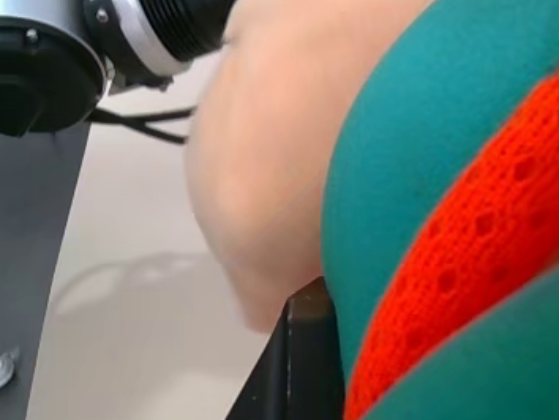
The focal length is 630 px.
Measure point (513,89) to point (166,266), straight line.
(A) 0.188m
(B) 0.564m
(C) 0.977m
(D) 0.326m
(D)
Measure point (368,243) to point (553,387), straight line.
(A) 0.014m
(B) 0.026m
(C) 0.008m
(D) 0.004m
(B)
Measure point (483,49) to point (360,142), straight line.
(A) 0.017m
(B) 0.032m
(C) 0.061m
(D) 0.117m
(A)
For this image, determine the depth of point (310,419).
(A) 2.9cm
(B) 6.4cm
(B)
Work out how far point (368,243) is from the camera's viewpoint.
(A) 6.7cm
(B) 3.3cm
(A)
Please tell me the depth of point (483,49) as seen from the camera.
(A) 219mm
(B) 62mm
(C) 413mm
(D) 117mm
(B)
